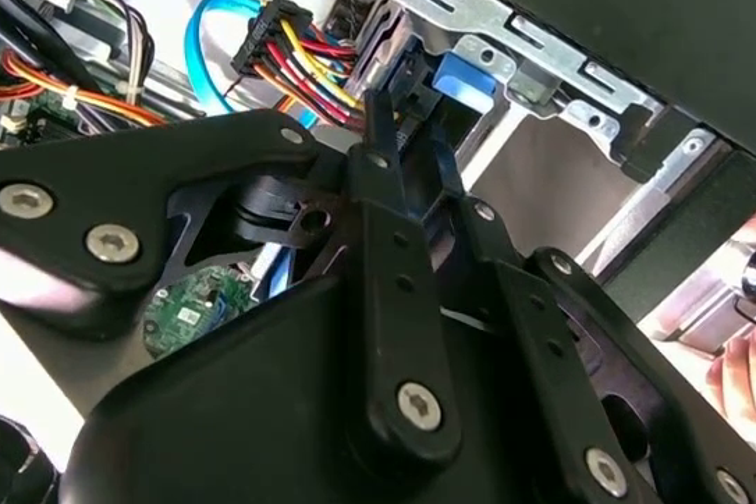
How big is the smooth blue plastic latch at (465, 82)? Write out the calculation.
True span ≈ 1.6 cm
Edge pixels: (439, 69), (493, 97)
Apparent span = √((493 - 439)² + (97 - 69)²) = 61 px
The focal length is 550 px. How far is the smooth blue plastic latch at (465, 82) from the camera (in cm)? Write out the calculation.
Depth = focal length · true span / apparent span = 550 · 1.6 / 61 = 14.4 cm
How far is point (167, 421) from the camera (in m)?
0.057
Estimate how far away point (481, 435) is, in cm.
7.2
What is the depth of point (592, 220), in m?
0.169
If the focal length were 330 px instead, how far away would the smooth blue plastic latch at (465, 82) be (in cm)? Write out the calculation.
Depth = focal length · true span / apparent span = 330 · 1.6 / 61 = 8.7 cm
